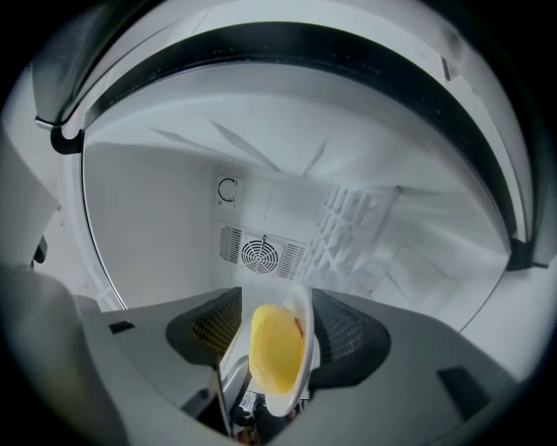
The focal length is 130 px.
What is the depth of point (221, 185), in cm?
24.0
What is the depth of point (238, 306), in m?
0.101
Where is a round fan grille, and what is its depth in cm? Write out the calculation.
Location: (259, 256)
Endpoints: (242, 258), (278, 255)
Size in the image = sqrt((278 - 242)^2 + (258 - 255)^2) = 36 px
True size: about 8.0 cm
Depth = focal length * true size / size in the image = 130 * 8.0 / 36 = 28.9 cm
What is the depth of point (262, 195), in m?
0.238
